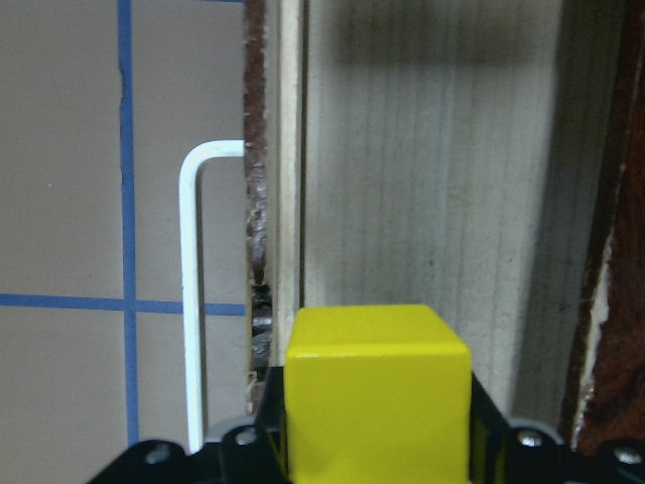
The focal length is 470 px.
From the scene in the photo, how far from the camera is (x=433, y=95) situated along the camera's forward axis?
24.4 cm

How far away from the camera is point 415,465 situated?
5.11 inches

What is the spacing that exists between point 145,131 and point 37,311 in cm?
17.5

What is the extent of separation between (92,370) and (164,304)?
0.288 ft

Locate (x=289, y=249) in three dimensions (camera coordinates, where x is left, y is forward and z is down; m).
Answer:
(0.019, 0.216, 0.004)

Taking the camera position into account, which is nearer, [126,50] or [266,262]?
[266,262]

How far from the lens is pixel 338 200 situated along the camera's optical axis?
253 mm

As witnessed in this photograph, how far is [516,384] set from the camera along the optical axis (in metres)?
0.27

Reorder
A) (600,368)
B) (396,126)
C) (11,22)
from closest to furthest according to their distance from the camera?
(600,368) → (396,126) → (11,22)

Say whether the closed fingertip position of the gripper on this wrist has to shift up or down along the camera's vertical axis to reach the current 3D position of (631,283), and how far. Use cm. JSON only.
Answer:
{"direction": "up", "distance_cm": 2.3}

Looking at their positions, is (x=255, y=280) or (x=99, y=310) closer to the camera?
(x=255, y=280)

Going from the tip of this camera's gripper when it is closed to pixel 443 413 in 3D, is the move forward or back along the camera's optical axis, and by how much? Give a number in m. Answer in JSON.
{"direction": "back", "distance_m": 0.031}

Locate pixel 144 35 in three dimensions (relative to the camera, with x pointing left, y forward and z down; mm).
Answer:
(138, 348, -152)

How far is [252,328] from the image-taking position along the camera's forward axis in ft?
0.67

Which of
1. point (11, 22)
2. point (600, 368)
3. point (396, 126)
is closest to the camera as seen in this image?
point (600, 368)

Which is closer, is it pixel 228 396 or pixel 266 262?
pixel 266 262

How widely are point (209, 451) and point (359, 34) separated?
0.675 ft

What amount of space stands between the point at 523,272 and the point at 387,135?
107mm

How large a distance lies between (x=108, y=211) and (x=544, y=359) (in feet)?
1.08

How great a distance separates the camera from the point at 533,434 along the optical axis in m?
0.11

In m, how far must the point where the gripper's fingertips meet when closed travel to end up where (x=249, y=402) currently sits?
0.07

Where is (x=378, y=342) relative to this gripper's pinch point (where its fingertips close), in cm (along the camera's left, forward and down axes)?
(-0.2, -2.9, -1.1)

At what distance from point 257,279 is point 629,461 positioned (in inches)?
5.32

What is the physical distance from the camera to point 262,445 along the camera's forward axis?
0.336 feet

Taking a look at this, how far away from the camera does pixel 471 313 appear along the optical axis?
0.27 meters

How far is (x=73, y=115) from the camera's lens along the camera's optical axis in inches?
14.08

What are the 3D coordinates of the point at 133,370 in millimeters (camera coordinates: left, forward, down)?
(168, 401, 110)
